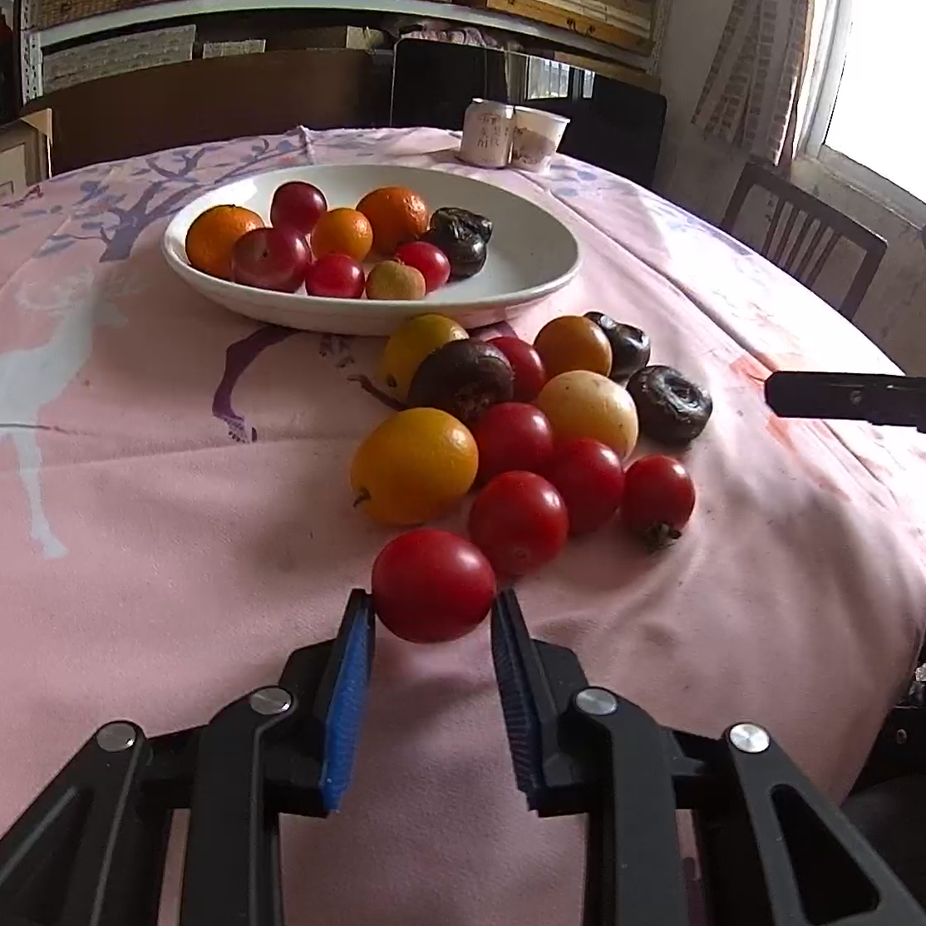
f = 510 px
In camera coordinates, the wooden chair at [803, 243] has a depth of 30 inches.
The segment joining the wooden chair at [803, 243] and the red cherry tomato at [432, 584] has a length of 44 inches.
